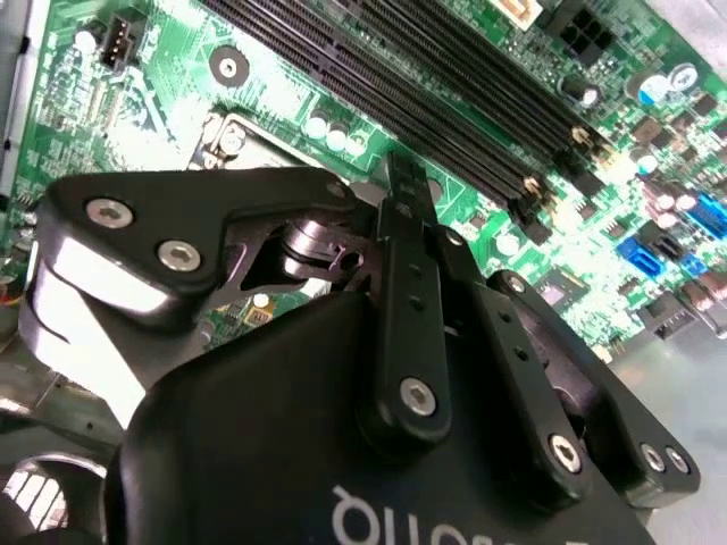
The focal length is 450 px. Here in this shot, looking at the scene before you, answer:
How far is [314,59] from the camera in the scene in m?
0.130

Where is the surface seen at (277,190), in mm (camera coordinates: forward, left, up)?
(106, 20, 19)

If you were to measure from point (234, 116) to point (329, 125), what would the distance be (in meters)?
0.031

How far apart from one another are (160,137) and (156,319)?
0.100m

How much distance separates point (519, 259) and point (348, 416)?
0.128m

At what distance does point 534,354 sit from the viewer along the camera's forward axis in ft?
0.311

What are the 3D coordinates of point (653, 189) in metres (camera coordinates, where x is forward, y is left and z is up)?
(0.151, -0.099, 0.028)

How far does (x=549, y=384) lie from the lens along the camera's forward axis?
8.8cm

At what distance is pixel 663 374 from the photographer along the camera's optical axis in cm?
19.9

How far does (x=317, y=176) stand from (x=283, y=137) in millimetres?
36

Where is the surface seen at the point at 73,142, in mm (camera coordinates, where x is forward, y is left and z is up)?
(152, 99, 44)

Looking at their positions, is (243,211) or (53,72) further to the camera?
(53,72)

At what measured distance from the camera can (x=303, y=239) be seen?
0.118 metres

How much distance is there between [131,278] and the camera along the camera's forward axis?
0.069 m

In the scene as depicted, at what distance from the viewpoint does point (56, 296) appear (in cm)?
7.5

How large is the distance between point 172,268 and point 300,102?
89mm

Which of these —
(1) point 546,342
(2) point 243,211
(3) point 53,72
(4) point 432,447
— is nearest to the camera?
(4) point 432,447

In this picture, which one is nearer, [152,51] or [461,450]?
[461,450]

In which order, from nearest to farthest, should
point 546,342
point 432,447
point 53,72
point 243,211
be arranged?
point 432,447, point 243,211, point 546,342, point 53,72

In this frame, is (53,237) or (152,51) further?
(152,51)

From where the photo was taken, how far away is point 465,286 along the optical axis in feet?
0.365

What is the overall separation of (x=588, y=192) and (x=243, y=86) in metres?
0.111

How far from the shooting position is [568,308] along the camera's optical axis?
0.191m
